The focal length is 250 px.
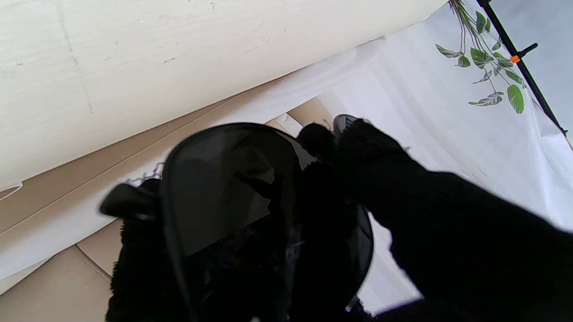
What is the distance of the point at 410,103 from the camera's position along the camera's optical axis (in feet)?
2.119

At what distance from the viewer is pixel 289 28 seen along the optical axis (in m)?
0.347

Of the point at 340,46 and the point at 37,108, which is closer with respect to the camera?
the point at 37,108

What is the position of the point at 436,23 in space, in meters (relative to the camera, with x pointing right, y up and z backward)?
(0.490, 0.420, -0.740)

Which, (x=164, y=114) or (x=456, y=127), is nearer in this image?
(x=164, y=114)

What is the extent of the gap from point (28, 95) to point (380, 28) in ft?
2.157

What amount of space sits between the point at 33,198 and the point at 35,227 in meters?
0.044

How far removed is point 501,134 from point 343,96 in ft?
1.581

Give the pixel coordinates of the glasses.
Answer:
(224, 192)

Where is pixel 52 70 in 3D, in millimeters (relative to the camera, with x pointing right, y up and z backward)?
(-179, 72, -193)

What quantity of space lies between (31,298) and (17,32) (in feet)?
1.175

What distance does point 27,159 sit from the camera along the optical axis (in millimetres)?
296

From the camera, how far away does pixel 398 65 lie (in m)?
0.663

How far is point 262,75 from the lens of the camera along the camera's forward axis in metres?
0.463

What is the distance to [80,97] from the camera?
244 millimetres

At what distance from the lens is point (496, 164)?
2.127 ft

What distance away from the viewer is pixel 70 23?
0.165 metres

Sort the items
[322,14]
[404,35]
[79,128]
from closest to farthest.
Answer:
[79,128] → [322,14] → [404,35]
